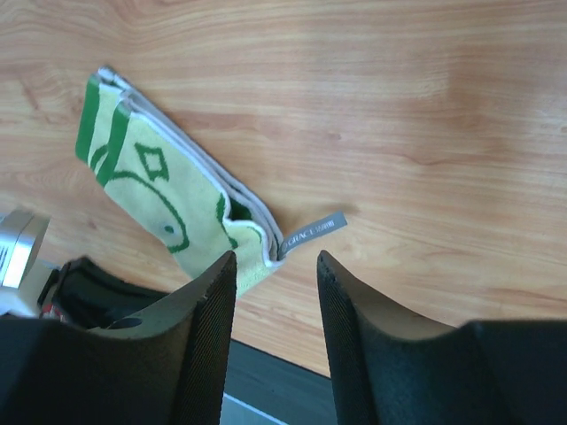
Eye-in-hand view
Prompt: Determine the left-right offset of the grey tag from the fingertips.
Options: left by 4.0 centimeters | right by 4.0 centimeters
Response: right by 4.0 centimeters

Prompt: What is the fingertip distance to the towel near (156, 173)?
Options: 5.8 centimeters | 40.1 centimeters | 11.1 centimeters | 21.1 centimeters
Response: 21.1 centimeters

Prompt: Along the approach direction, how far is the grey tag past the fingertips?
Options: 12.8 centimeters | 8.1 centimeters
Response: 8.1 centimeters

